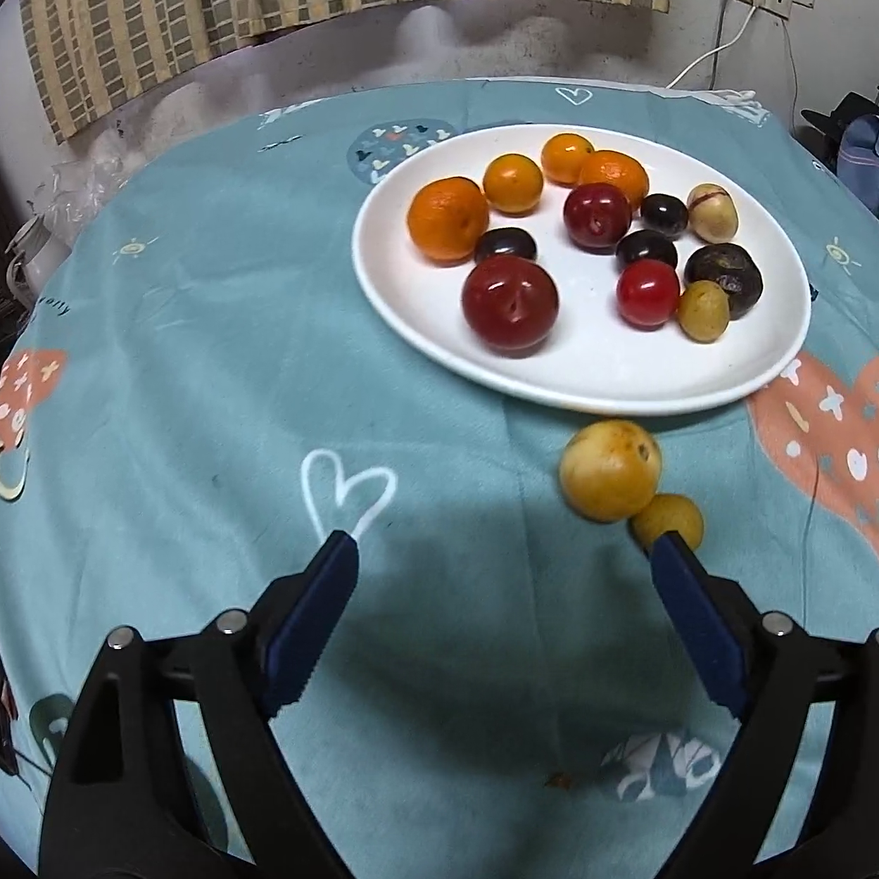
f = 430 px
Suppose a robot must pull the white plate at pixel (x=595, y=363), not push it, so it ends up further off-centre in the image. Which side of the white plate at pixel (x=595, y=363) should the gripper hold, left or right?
Right
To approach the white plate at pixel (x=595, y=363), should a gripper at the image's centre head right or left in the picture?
Right
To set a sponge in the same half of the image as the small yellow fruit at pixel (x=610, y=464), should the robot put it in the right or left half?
Right
